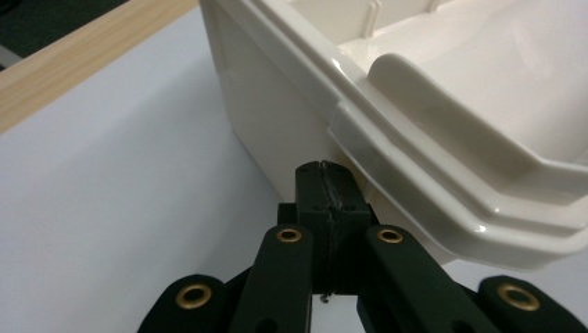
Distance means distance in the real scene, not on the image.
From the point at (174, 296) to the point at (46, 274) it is 6.5 inches.
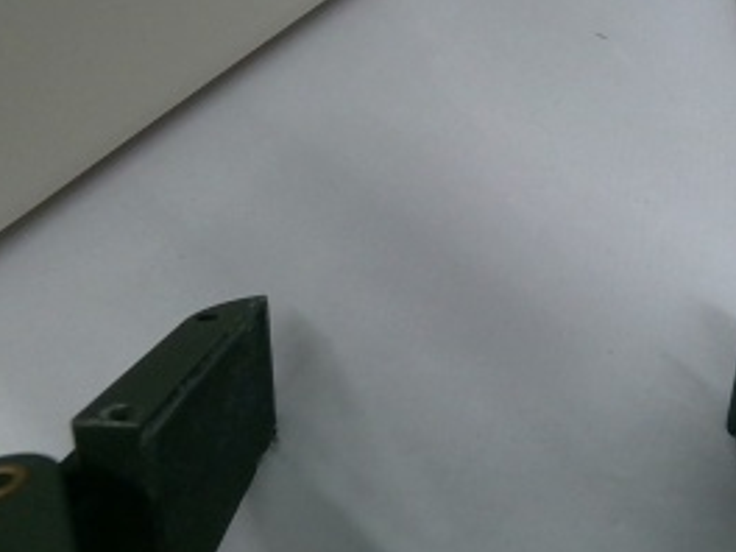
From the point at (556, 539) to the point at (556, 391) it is 1.0 inches.
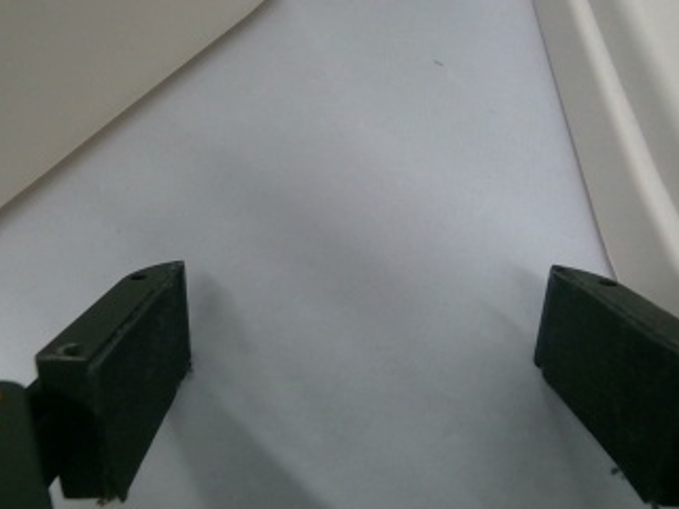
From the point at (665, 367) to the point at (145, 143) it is 5.2 inches.
